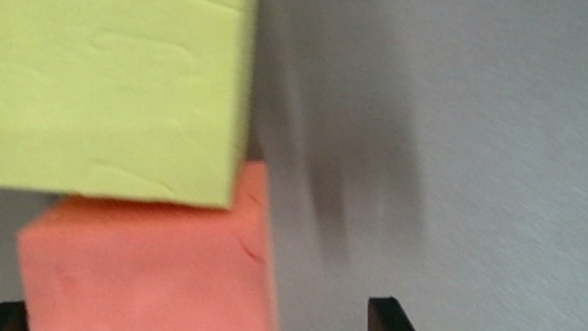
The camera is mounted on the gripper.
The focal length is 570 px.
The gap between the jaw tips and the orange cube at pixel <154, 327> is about 34 millimetres.
